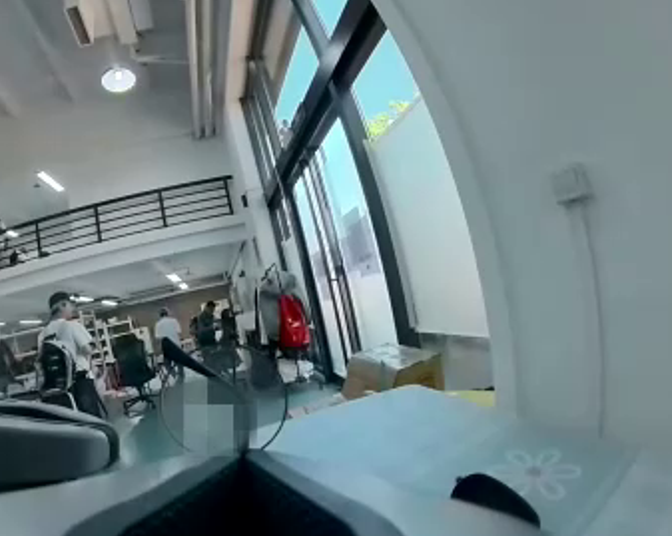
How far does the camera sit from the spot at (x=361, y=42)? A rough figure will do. The spot at (x=361, y=42) sits about 1.7 m away.
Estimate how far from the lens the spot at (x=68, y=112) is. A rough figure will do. 3.6 m from the camera.
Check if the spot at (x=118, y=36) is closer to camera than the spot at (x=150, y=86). yes
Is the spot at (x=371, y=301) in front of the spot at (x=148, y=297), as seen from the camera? yes
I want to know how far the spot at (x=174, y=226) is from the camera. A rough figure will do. 4.4 m.
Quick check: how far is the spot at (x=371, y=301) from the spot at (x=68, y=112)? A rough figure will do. approx 5.8 m
